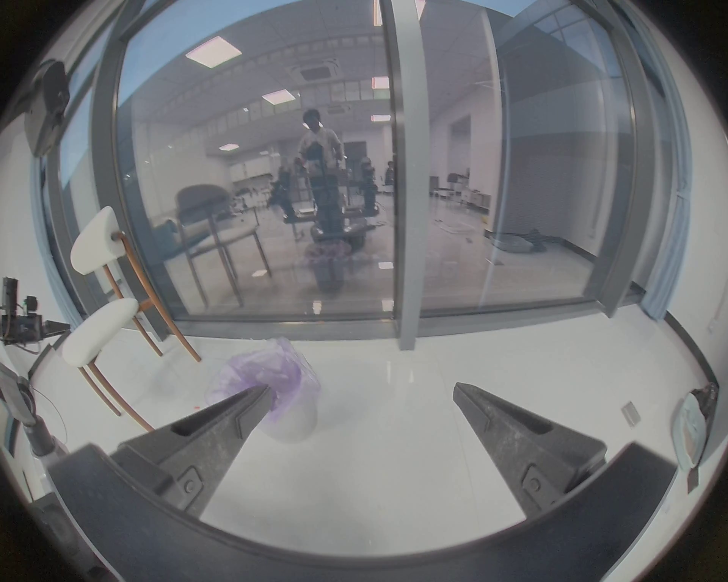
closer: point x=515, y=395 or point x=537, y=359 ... Point x=515, y=395
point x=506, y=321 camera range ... 0.803 m
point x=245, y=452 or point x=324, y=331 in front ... Point x=245, y=452
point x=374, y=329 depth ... 0.898 m
